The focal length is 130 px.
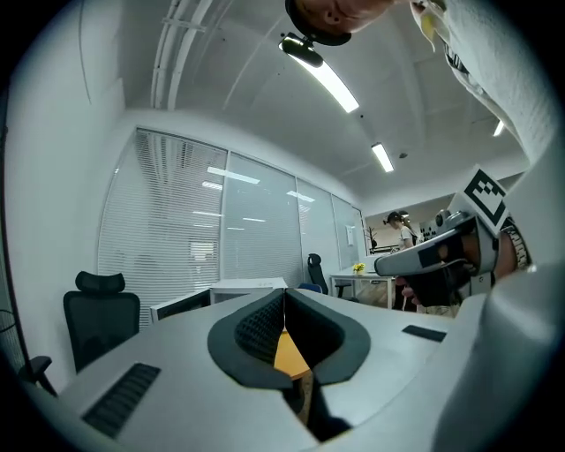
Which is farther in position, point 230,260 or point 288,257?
point 288,257

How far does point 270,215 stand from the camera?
173.6 centimetres

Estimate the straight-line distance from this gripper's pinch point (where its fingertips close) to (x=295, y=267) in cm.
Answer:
181.0

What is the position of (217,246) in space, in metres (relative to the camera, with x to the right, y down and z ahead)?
(-0.635, 0.220, 1.242)

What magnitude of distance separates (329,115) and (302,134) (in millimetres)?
701

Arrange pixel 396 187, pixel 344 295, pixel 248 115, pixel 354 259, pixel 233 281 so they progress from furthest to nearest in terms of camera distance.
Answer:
pixel 396 187, pixel 354 259, pixel 344 295, pixel 248 115, pixel 233 281

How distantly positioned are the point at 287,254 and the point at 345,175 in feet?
10.962

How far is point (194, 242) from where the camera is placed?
3.660 ft

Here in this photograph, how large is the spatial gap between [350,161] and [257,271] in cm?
376.4

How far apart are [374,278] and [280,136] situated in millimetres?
2902

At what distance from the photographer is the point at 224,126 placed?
59.86 inches

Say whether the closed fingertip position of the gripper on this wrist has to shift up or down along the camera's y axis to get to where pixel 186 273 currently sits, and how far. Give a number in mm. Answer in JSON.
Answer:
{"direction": "down", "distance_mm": 382}

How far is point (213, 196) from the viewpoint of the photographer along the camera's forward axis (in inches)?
51.55

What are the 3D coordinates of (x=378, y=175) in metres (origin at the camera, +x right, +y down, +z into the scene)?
(3.357, -1.722, 3.896)

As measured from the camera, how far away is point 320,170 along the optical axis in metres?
2.917

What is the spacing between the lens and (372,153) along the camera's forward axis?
3041mm

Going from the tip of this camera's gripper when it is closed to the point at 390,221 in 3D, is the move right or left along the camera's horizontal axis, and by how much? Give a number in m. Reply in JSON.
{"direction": "right", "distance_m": 1.405}

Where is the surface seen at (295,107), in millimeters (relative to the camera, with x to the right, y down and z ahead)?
(253, -2172, 1990)

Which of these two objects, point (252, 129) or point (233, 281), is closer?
point (233, 281)

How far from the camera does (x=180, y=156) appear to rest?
1.130 meters

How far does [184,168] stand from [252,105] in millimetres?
1724

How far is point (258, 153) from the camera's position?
5.960 ft

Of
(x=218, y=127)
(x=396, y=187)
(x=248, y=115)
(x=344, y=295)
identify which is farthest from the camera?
(x=396, y=187)

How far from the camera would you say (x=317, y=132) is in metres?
2.533

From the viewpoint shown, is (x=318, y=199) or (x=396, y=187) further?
(x=396, y=187)

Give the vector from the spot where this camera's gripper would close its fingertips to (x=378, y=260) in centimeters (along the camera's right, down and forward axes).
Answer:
(11.7, -0.7, 3.8)

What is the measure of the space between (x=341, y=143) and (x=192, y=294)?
3.740 metres
